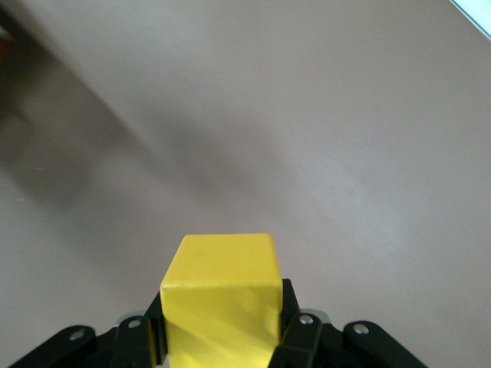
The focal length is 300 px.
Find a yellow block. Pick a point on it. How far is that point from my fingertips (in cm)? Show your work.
Where the fingertips would meet: at (227, 293), depth: about 16.4 cm
Yellow block: at (222, 291), depth: about 12.2 cm
Forward = object depth - fingertip depth = 12.2 - 16.4 = -4.2 cm
Right of the fingertips: about 0.1 cm
Down from the fingertips: about -1.6 cm
Distance = sqrt(forward^2 + right^2 + down^2) = sqrt((-4.2)^2 + 0.1^2 + (-1.6)^2) = 4.5 cm
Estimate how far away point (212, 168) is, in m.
0.391
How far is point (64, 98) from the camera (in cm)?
40.0
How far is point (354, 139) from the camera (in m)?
0.369
